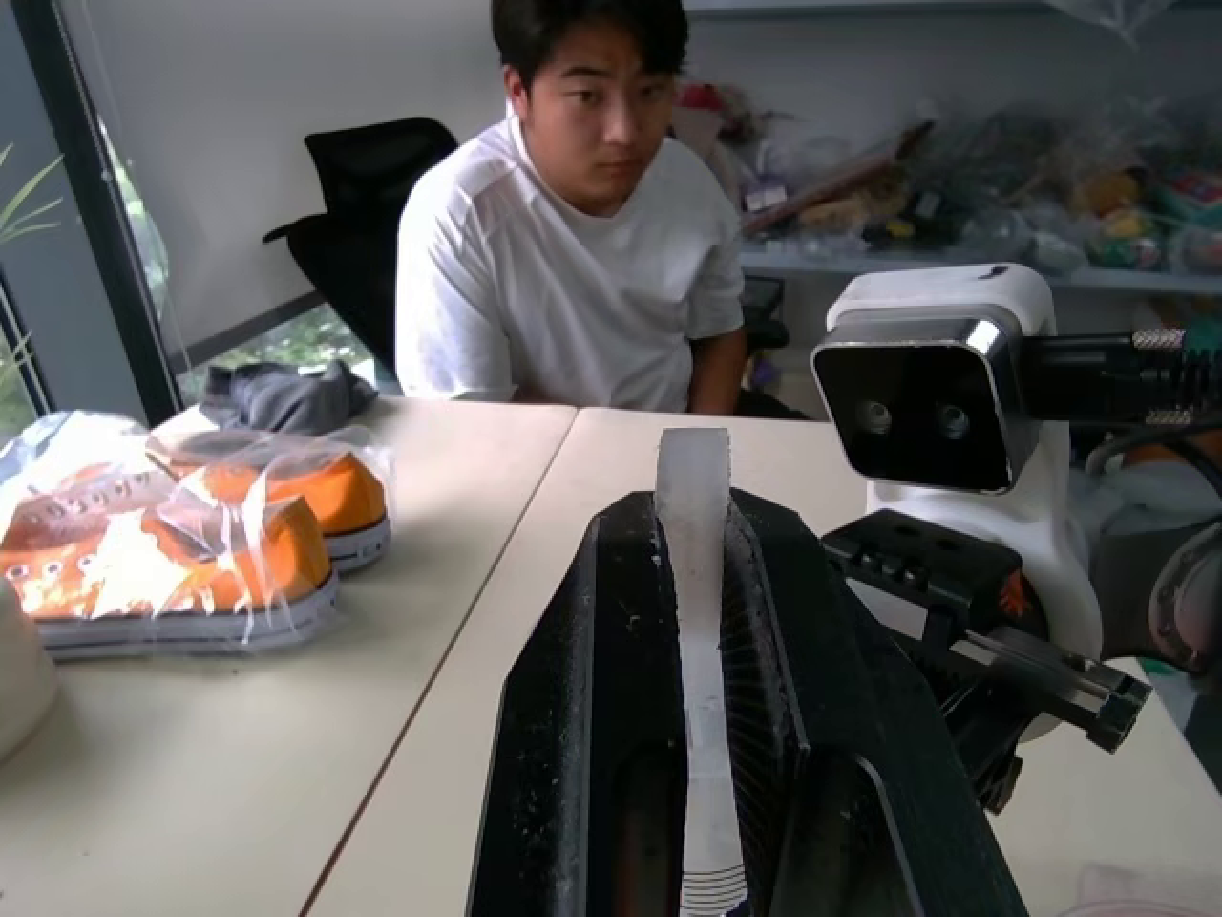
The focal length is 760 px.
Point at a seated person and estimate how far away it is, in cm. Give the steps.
Pixel: (575, 251)
Opposite edges: (405, 207), (734, 207)
Apparent size = 734 - 405 = 329 px
Real size ≈ 41.1 cm
Distance = focal length * real size / apparent size = 760 * 41.1 / 329 = 94.9 cm
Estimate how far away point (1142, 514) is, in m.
0.229
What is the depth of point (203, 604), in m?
0.411
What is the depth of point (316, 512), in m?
0.466
